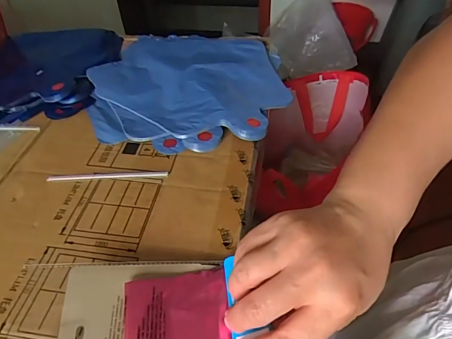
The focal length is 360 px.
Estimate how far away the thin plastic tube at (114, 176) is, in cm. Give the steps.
Edges: (47, 178), (168, 174)
Real size: about 12.3 cm
Apparent size = sqrt((168 - 47)^2 + (178 - 174)^2) = 121 px
Depth = focal length * real size / apparent size = 360 * 12.3 / 121 = 36.6 cm
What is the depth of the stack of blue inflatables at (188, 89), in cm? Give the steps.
Edges: (93, 95), (291, 95)
Real size: about 25.8 cm
Apparent size = 291 - 93 = 198 px
Depth = focal length * real size / apparent size = 360 * 25.8 / 198 = 46.9 cm
